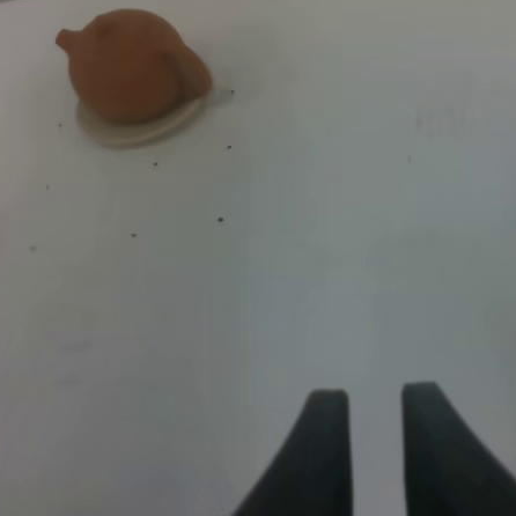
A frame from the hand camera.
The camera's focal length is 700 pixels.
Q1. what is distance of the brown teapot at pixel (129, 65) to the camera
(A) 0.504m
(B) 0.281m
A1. (A)

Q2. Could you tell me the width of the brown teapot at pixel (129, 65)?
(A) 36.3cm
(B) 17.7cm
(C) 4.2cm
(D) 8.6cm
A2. (D)

